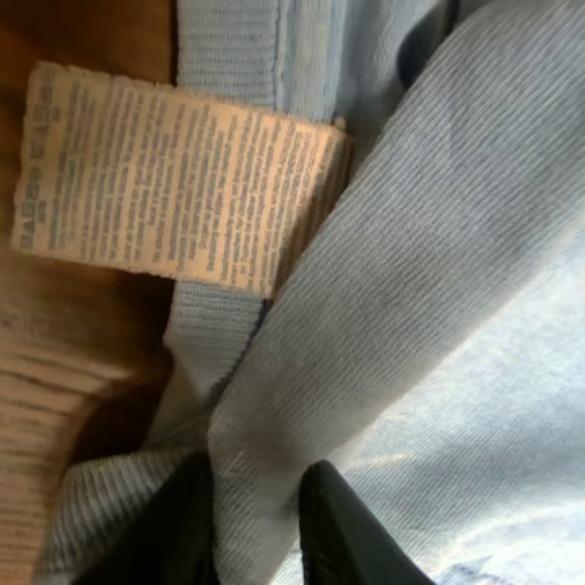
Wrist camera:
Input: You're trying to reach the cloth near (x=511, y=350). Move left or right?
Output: Right
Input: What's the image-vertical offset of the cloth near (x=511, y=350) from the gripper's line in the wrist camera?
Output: 11mm up
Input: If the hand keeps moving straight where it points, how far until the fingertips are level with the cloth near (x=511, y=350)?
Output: ~27mm
